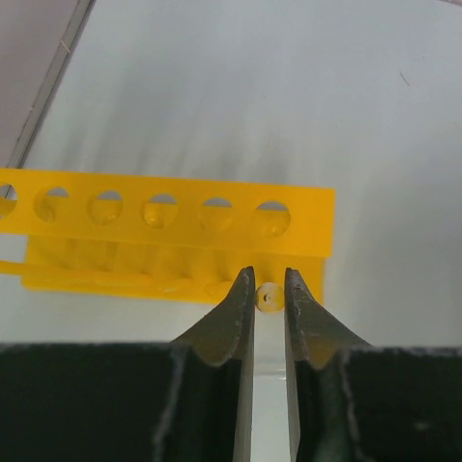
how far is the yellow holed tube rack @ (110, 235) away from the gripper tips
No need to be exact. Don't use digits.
One hundred fourteen millimetres.
